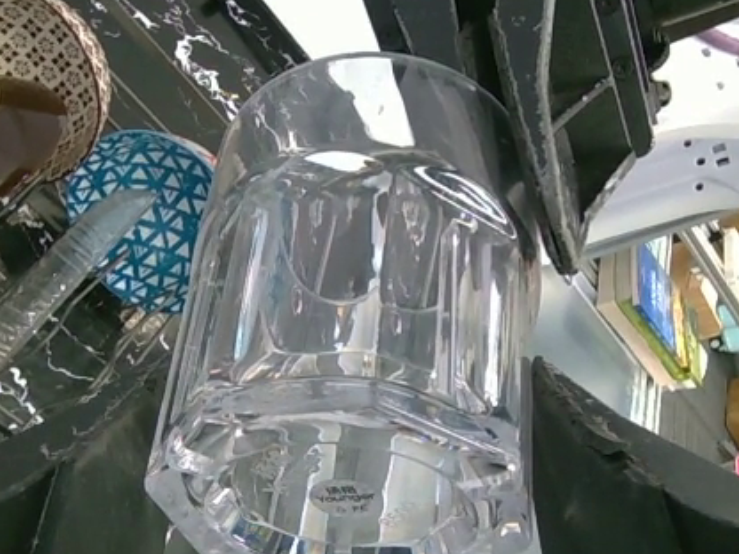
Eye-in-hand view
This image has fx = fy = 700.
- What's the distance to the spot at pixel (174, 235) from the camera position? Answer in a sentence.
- Looking through the camera, the spot at pixel (174, 235) is about 422 mm away.
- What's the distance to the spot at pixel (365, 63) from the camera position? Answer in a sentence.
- Looking through the camera, the spot at pixel (365, 63) is about 150 mm away.
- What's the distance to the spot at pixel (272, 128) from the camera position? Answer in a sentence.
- Looking through the camera, the spot at pixel (272, 128) is about 144 mm away.
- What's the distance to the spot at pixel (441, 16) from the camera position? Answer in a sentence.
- Looking through the camera, the spot at pixel (441, 16) is about 166 mm away.
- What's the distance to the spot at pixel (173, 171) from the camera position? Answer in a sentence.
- Looking through the camera, the spot at pixel (173, 171) is about 401 mm away.
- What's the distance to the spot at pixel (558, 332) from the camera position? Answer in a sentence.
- Looking through the camera, the spot at pixel (558, 332) is about 907 mm away.
